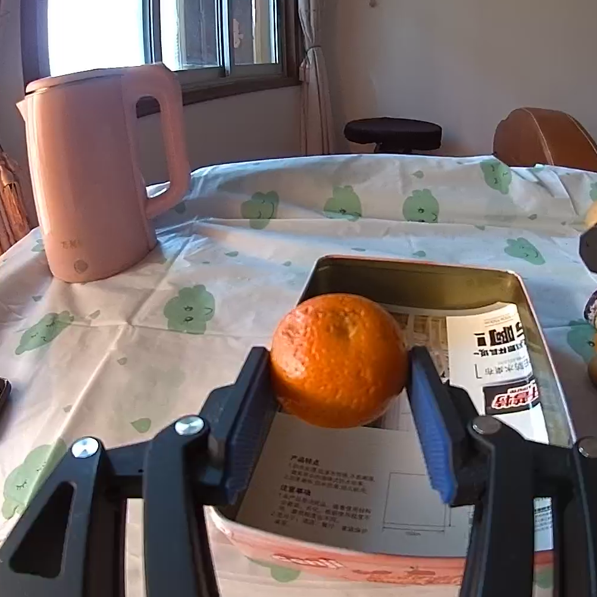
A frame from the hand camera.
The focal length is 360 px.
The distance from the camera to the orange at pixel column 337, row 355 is 4.0 inches.
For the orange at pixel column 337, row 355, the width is 1.6 inches.
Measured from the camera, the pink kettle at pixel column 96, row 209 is 11.9 inches away.
